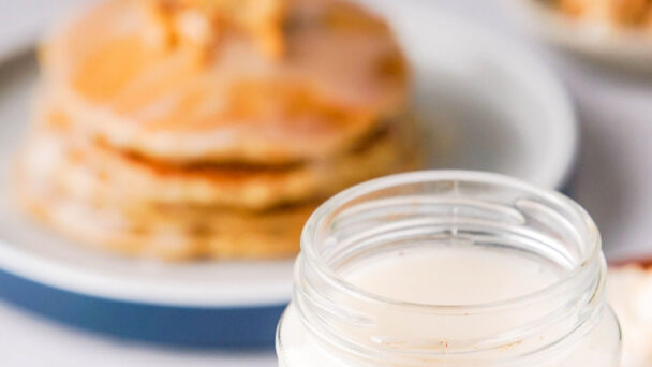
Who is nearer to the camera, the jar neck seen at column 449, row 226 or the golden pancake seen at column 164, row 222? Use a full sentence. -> Comparing how far the jar neck seen at column 449, row 226 and the golden pancake seen at column 164, row 222 are from the camera, the nearer is the jar neck.
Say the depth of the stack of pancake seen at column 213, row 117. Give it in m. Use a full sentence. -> From the lens, the stack of pancake seen at column 213, row 117 is about 0.640 m away.
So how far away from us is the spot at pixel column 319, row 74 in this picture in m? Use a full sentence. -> The scene depth at the spot at pixel column 319, row 74 is 0.660 m.
